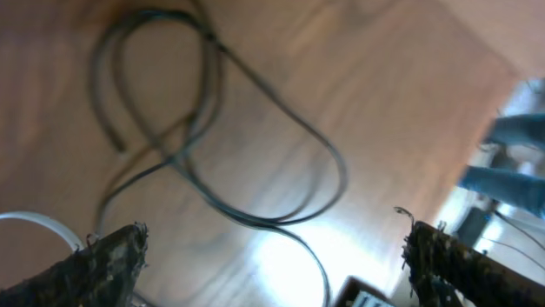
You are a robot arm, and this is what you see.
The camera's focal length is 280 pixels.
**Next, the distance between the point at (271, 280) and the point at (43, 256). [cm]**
24cm

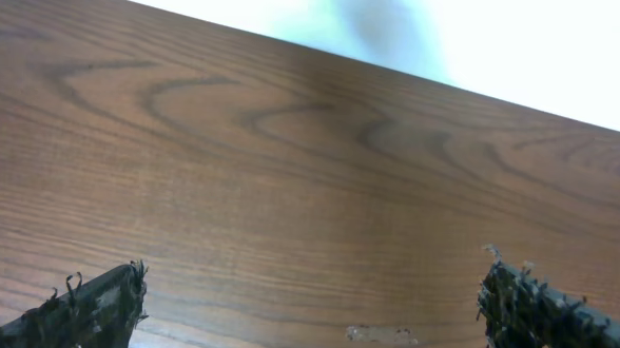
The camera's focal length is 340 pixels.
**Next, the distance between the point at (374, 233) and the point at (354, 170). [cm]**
7cm

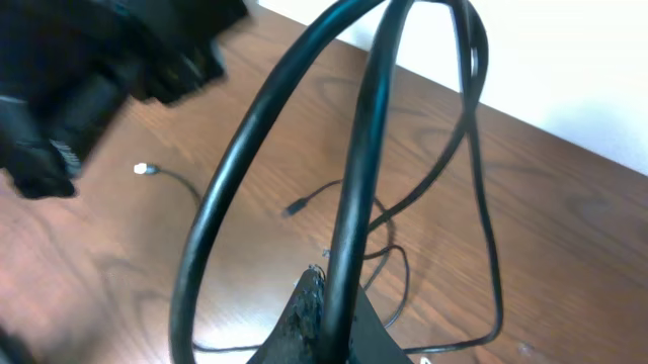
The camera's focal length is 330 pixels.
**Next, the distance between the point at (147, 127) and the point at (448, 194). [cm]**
55cm

